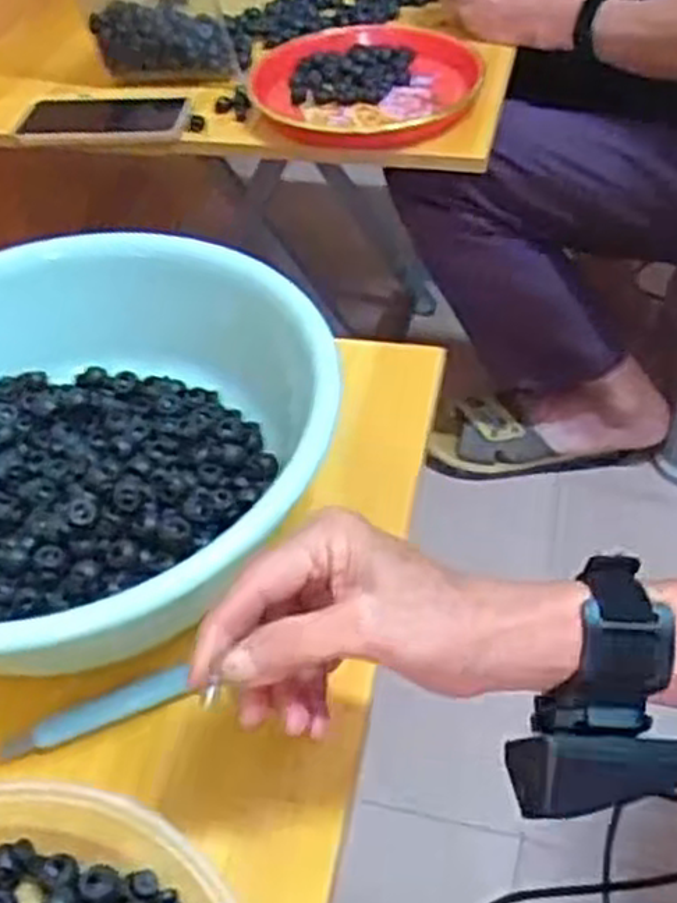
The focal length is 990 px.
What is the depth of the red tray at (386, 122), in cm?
96.4
